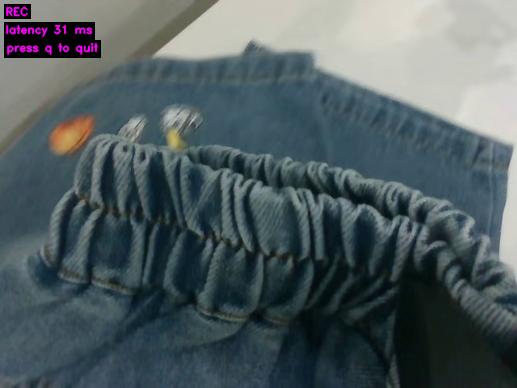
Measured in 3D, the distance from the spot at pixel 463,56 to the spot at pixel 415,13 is 4.7 centimeters.
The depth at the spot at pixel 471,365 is 8.7 centimeters.
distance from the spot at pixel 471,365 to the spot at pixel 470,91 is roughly 29.8 centimeters
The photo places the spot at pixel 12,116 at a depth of 37.1 centimeters.
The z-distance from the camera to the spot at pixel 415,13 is 36.5 centimeters.
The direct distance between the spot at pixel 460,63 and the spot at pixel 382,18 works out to 6.4 centimeters.
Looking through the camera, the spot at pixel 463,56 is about 35.4 centimeters away.
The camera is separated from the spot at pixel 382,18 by 36.1 centimeters.
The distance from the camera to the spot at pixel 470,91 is 34.5 centimeters.
